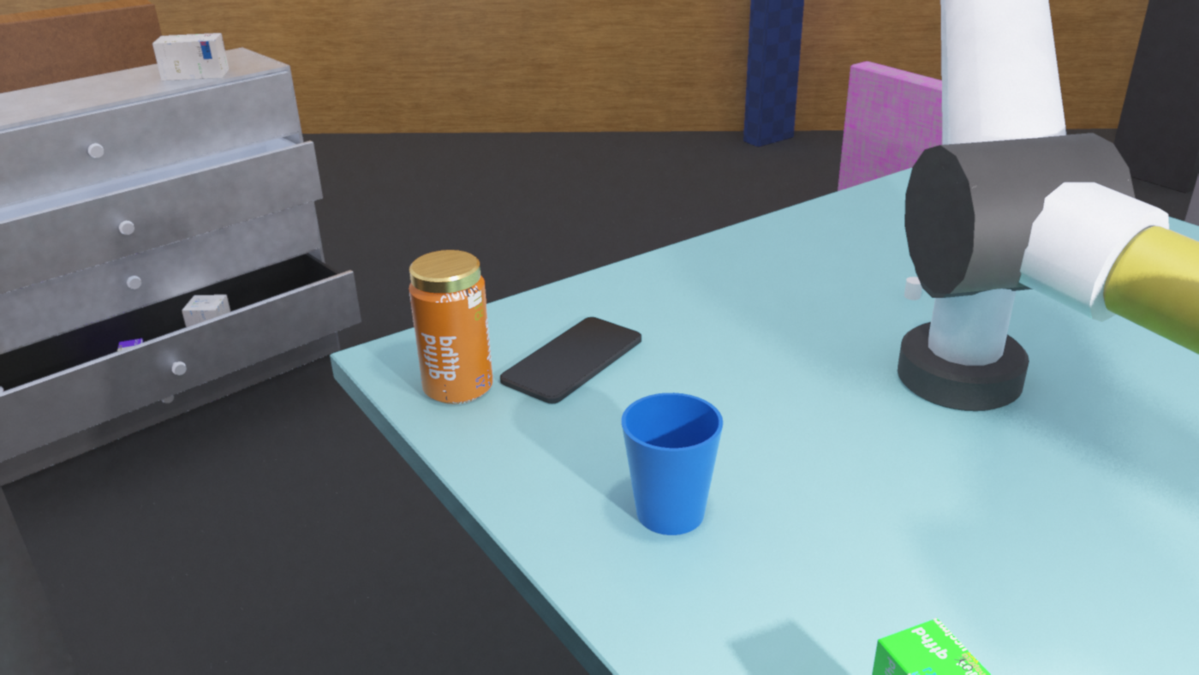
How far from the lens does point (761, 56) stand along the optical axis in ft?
11.925

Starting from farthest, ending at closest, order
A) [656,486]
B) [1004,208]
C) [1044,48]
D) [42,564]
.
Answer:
[42,564] > [656,486] > [1044,48] > [1004,208]

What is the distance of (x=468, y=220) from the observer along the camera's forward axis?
324.7 cm

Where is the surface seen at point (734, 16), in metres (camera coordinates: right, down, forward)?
(0.515, -1.225, 3.761)

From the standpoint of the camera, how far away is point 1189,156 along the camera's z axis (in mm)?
3261

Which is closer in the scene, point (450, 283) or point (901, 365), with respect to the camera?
point (450, 283)

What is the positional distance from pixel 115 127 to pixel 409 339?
1.313m

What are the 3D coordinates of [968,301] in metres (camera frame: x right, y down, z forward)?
(0.309, -0.030, 0.826)

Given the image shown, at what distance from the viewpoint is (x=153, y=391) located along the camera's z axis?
2.049 metres

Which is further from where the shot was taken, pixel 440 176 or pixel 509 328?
pixel 440 176

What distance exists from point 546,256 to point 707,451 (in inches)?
92.24

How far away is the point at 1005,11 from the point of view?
0.608 meters

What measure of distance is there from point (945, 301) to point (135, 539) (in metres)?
1.667

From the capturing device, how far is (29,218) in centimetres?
185.5

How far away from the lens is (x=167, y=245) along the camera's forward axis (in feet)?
6.940

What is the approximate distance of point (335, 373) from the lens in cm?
96.9

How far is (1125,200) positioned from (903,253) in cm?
63.9
